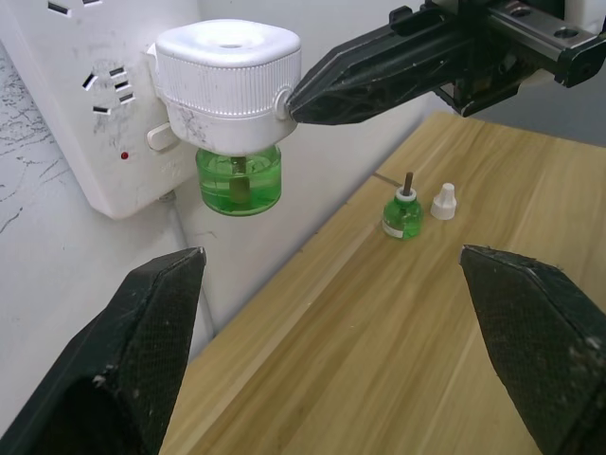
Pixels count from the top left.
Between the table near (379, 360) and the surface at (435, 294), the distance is 8.6 centimeters.
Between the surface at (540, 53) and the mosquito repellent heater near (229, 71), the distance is 10.3 centimeters.
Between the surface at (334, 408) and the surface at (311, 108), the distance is 22.5 centimeters.
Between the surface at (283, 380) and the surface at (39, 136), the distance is 23.1 centimeters.
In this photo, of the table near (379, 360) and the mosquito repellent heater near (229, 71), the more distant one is the table.
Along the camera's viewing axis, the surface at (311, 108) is 14.2 centimeters out.
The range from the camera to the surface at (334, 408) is 27.7 centimeters.
